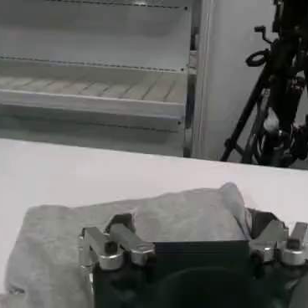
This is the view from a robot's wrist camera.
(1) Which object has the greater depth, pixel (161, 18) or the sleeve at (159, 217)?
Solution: It's pixel (161, 18).
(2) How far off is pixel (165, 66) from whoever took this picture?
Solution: It's 100.8 cm away.
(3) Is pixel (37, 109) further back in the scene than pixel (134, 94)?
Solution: yes
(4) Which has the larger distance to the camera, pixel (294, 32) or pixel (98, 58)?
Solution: Pixel (98, 58) is the more distant one.
